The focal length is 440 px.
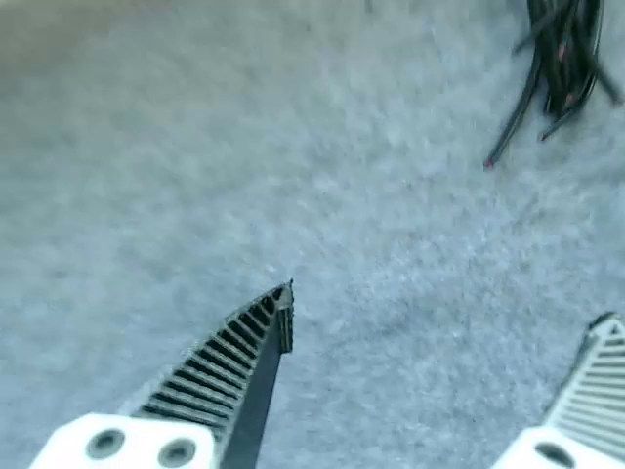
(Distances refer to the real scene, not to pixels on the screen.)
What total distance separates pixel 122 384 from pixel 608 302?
249 millimetres

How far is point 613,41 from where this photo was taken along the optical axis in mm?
225

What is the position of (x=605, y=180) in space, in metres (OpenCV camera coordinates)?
(0.132, -0.025, 0.201)

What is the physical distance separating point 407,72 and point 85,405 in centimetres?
27.4

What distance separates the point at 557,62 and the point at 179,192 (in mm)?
236

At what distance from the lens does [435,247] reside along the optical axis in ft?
0.716

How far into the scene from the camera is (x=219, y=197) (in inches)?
11.17

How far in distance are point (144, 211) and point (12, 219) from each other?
129 millimetres

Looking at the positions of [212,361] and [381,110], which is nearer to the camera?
[212,361]

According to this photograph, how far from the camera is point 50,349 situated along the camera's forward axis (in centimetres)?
28.6

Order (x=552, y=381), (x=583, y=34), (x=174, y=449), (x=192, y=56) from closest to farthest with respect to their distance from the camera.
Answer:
(x=174, y=449) < (x=552, y=381) < (x=583, y=34) < (x=192, y=56)

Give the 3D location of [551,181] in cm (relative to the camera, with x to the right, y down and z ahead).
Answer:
(11.2, -2.6, 21.0)

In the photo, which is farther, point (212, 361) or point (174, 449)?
point (212, 361)

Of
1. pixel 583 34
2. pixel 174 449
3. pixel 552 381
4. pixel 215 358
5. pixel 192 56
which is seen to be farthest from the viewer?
pixel 192 56

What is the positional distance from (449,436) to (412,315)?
0.175 feet

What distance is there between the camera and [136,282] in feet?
0.920

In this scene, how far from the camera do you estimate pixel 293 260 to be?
9.66 inches

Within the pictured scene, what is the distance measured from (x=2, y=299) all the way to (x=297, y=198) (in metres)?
0.233

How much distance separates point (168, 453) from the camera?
7.3cm

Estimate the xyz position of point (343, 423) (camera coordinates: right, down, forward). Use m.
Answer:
(0.013, 0.085, 0.201)

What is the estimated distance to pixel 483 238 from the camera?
8.28 inches

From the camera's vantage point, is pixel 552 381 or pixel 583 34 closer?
pixel 552 381

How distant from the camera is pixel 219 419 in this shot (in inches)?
3.34
